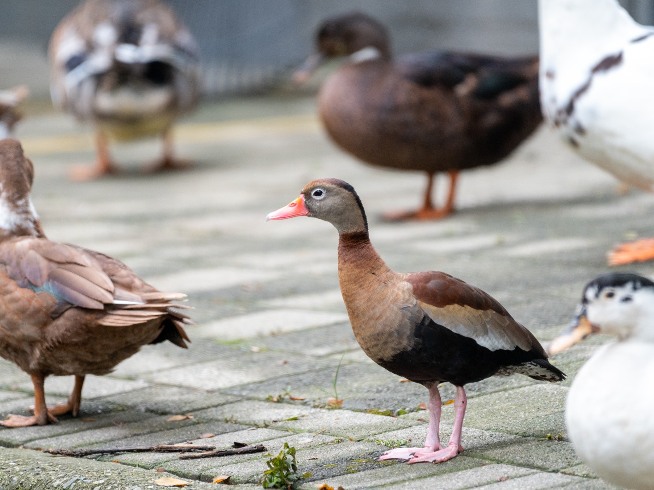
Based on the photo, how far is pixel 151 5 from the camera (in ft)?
65.1

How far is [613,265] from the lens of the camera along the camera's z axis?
1052cm

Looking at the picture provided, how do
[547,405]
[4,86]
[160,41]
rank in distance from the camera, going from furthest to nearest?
1. [4,86]
2. [160,41]
3. [547,405]

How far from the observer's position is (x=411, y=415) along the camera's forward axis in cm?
680

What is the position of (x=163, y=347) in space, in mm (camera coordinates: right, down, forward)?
(-726, 458, 8980)

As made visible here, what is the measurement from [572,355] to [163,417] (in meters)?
1.58

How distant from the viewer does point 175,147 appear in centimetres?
2206

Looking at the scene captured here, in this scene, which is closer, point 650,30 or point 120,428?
point 120,428

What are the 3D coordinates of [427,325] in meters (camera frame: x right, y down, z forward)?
(0.29, 0.24, 5.91)

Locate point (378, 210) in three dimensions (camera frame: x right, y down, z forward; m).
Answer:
(0.38, -0.26, 15.11)

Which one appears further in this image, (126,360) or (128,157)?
(128,157)

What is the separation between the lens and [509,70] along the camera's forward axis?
14.1 m

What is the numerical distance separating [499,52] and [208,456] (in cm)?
2064

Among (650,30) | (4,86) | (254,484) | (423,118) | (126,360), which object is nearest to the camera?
(254,484)

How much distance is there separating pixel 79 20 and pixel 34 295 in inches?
485

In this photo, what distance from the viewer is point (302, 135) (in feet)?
76.2

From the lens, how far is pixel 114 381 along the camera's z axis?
8137mm

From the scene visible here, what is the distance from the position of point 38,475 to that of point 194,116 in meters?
20.2

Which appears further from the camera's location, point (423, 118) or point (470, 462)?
point (423, 118)

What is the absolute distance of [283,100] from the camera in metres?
28.6

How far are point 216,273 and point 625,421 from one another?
7.01 metres

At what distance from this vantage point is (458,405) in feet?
19.9

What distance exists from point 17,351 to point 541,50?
4.79m
